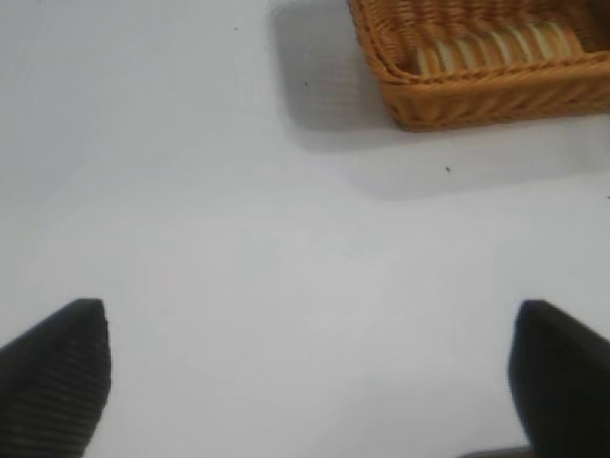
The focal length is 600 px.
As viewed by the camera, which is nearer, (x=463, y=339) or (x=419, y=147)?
(x=463, y=339)

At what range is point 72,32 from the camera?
1.712ft

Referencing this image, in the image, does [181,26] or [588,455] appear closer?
[588,455]

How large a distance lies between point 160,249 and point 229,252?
46mm

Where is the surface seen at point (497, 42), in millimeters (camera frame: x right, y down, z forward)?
(156, -152, 479)

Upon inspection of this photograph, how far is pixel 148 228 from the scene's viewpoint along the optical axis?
0.404 m

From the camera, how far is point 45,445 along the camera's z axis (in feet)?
0.326

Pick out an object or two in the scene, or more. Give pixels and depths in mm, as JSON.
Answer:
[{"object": "basket", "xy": [516, 88], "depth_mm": 385}]

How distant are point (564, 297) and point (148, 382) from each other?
0.253 meters

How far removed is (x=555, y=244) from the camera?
387 millimetres

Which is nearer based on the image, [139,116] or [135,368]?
[135,368]

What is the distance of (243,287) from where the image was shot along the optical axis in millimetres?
377

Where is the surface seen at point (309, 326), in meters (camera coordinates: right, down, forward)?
(0.002, 0.058, 0.361)

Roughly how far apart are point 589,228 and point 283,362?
22.0cm

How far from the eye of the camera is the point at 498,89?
0.382 m

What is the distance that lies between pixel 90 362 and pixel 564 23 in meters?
0.507

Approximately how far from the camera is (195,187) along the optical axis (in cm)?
42.2

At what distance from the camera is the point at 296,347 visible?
13.90 inches
